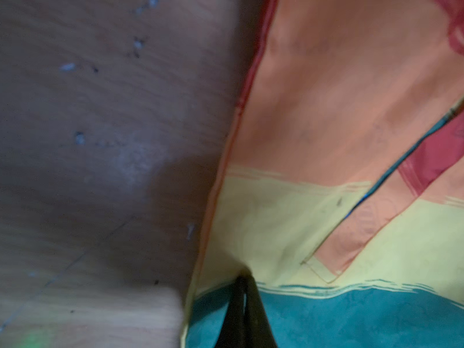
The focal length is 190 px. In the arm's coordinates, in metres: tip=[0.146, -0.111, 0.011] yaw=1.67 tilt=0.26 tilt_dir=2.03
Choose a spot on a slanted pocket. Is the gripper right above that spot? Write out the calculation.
Slanted pocket: at (378, 211)
Going straight down, the gripper lands at: (237, 284)
Gap right in the picture ≈ 0.068 m
Gap up in the picture ≈ 0.032 m
Picture right, in the arm's axes = (cos(yaw), sin(yaw)) = (cos(1.67), sin(1.67)) = (-0.099, 0.995)
Picture up, in the arm's axes = (-sin(yaw), cos(yaw)) = (-0.995, -0.099)
Move = gap right × picture right + gap up × picture up = 0.068 × (-0.099, 0.995) + 0.032 × (-0.995, -0.099) = (-0.039, 0.064) m
Goal = tip + move = (0.146, -0.111) + (-0.039, 0.064) = (0.107, -0.047) m
Length of the move = √((-0.039)² + 0.064²) = 0.075 m
Lined up (within 0.02 m)? 0.075 ≥ 0.02, so no
